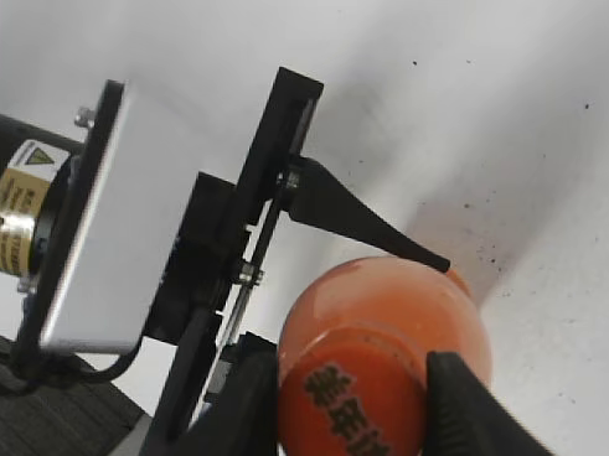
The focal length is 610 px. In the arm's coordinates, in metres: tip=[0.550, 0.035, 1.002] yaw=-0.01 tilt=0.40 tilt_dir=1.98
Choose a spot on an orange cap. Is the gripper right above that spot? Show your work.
Orange cap: at (355, 420)
Going straight down, the gripper lands at: (354, 402)
Error right in the image ≈ 0.001 m
Error up in the image ≈ -0.001 m
Image right, in the arm's axes = (cos(yaw), sin(yaw)) = (cos(-0.01), sin(-0.01)) = (1.000, -0.010)
Image up, in the arm's axes = (-sin(yaw), cos(yaw)) = (0.010, 1.000)
Move = error right * image right + error up * image up = 0.001 * (1.000, -0.010) + (-0.001) * (0.010, 1.000) = (0.001, -0.001) m
Goal = tip + move = (0.550, 0.035) + (0.001, -0.001) = (0.551, 0.034) m
Distance to move = sqrt(0.001^2 + (-0.001)^2) = 0.001 m
Lined up (within 0.02 m)? 0.001 < 0.02, so yes
